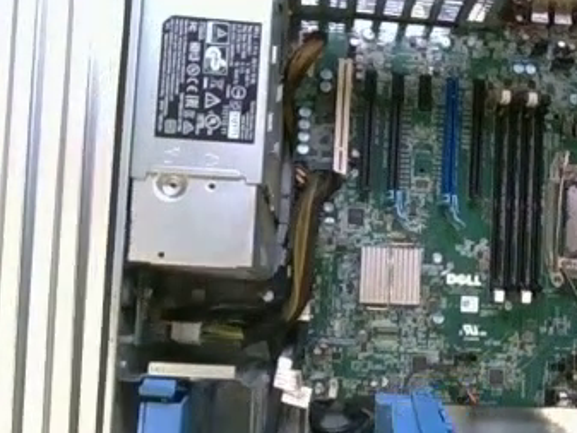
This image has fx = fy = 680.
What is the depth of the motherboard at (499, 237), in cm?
52.0
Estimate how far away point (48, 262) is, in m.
0.501
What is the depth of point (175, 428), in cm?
34.6
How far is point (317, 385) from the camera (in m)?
0.493
